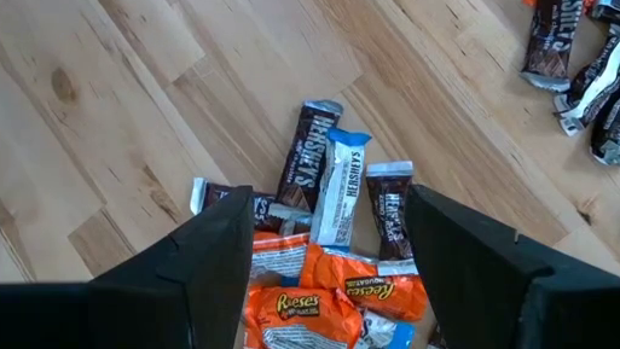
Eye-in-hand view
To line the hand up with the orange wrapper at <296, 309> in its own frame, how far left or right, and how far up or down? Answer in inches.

The alignment correction needed for the orange wrapper at <296, 309> in gripper coordinates is 0.5in to the left and 5.4in down.

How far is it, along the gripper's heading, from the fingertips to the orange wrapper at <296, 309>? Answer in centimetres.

10.1cm.

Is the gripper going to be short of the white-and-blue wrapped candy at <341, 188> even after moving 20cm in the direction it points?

no

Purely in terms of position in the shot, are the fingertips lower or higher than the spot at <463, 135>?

The fingertips are lower in the shot.

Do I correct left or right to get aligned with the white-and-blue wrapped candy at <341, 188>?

Right, I think.

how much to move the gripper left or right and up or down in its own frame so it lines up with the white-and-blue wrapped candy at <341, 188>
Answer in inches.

It's 0.7in to the right and 2.8in down in the gripper's frame.

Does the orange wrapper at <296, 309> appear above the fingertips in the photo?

No.

